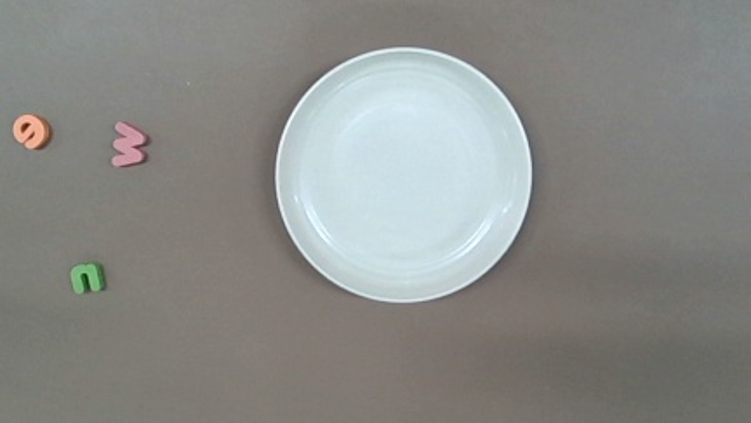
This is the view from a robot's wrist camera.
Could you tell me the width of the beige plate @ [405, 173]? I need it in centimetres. 19.9 centimetres.
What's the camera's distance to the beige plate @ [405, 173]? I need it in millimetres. 540 millimetres.
